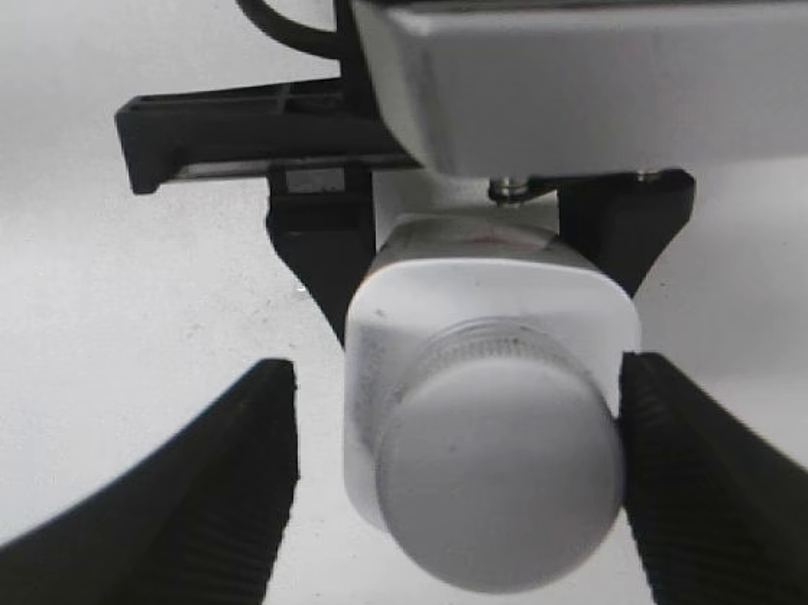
- the cap at pixel 497,482 measured width: 37 millimetres
- which farther the bottle at pixel 492,303 vs the cap at pixel 497,482: the bottle
- real distance the cap at pixel 497,482 to the bottle at pixel 492,303: 34 millimetres
